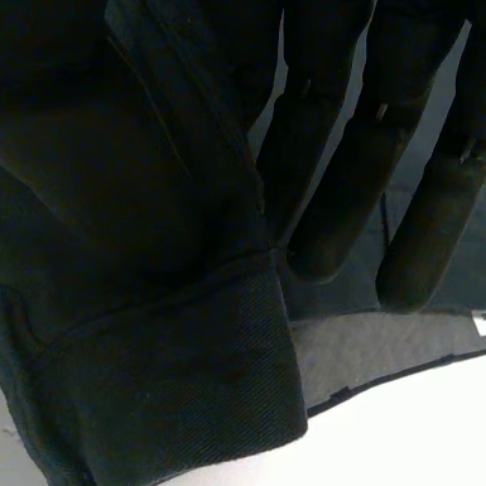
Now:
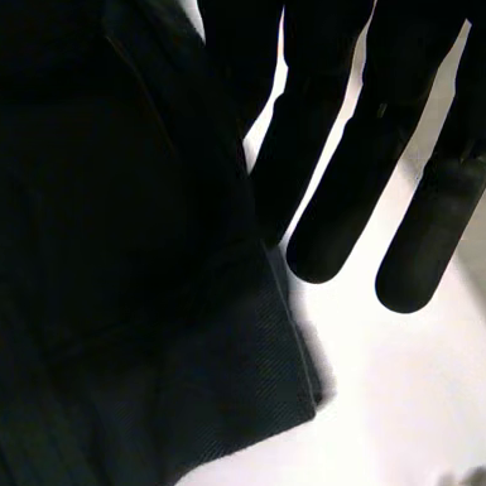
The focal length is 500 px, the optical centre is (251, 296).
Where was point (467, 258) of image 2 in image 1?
out of view
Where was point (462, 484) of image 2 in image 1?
out of view
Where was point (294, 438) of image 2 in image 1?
out of view
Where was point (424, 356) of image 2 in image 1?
out of view
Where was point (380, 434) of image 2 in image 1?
out of view
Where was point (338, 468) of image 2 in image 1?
out of view
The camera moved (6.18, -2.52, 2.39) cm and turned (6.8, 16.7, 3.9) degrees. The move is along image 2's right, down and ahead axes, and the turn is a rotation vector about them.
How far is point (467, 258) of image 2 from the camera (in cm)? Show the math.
In image 1: out of view, so can't triangulate
Estimated depth ≈ 66.6 cm
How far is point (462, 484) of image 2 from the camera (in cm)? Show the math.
In image 1: out of view, so can't triangulate
Estimated depth ≈ 40.6 cm
